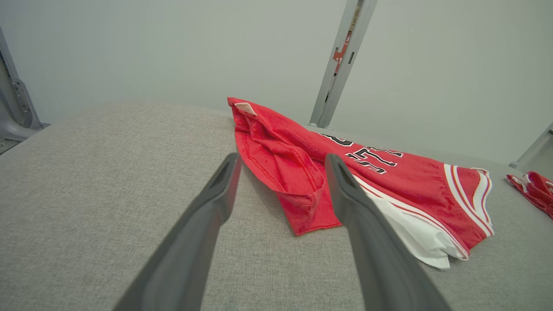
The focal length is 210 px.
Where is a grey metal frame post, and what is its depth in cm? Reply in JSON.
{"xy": [331, 90], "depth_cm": 70.3}
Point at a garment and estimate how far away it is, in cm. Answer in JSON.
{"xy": [429, 193], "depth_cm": 27.6}
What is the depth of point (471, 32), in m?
0.611
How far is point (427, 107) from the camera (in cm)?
74.4
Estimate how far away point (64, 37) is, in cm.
57.6
